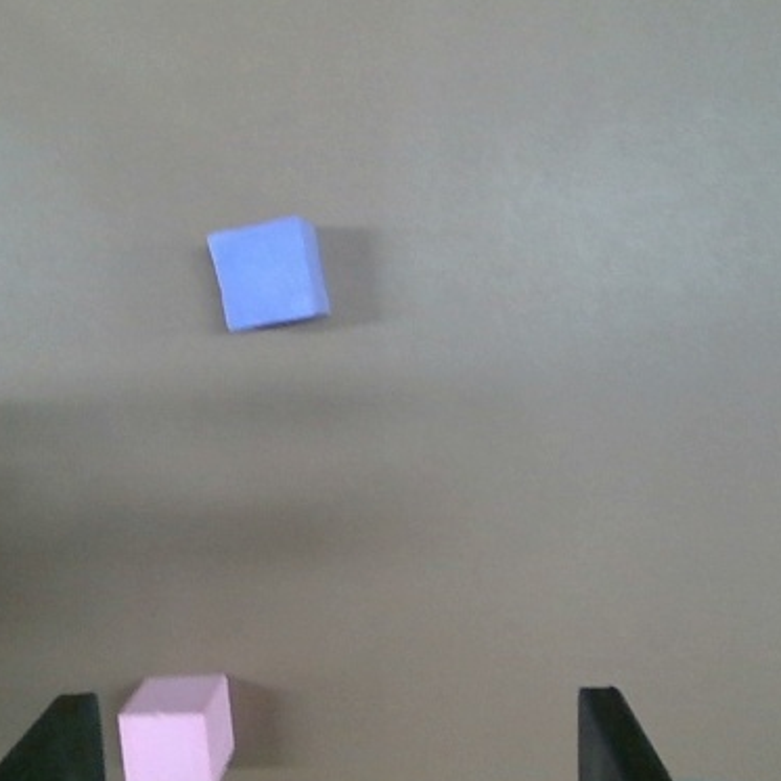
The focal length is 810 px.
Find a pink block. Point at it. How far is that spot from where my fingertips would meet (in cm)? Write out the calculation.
Where the fingertips would meet: at (343, 700), depth ~ 16.4 cm
Pink block: at (174, 725), depth ~ 54.5 cm
Ahead = object depth - fingertip depth = 54.5 - 16.4 = 38.1 cm
Right of the fingertips ~ -13.9 cm
Down from the fingertips ~ 15.6 cm
Distance = sqrt(ahead**2 + right**2 + down**2) = sqrt(38.1**2 + (-13.9)**2 + 15.6**2) = 43.5 cm
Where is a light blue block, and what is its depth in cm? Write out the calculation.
Pixel: (269, 264)
Edge pixels: (259, 224), (279, 323)
Span in pixels = sqrt((279 - 259)**2 + (323 - 224)**2) = 101 px
True span ~ 6.2 cm
Distance from the camera = focal length * true span / span in pixels = 810 * 6.2 / 101 = 49.7 cm
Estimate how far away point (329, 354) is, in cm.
56.7
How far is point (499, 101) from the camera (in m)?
0.536
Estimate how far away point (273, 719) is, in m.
0.606
